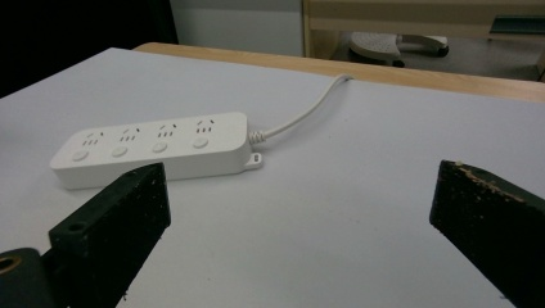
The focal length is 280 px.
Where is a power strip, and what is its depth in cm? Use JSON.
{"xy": [201, 146], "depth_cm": 27.2}
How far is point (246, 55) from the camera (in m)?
0.570
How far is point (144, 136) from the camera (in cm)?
29.8
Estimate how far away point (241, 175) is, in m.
0.281
